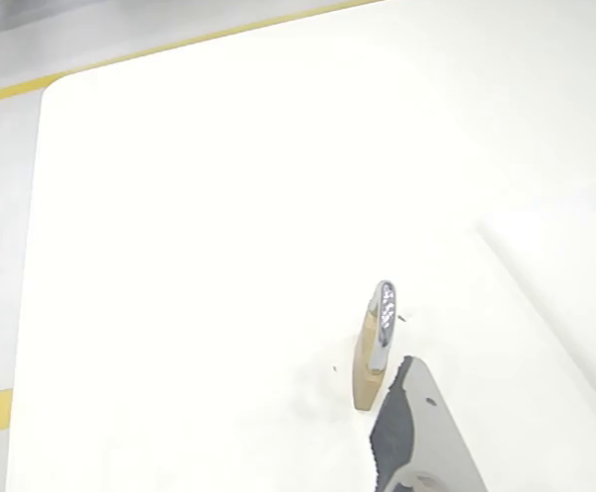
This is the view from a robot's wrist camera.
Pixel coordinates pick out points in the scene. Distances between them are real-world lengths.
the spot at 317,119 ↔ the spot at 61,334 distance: 0.252 m
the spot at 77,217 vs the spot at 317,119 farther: the spot at 317,119
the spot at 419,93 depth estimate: 0.417 m
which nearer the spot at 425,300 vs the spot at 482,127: the spot at 425,300
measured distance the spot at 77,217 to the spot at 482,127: 0.294 m
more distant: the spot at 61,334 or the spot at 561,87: the spot at 561,87
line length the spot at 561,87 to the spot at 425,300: 0.231 m
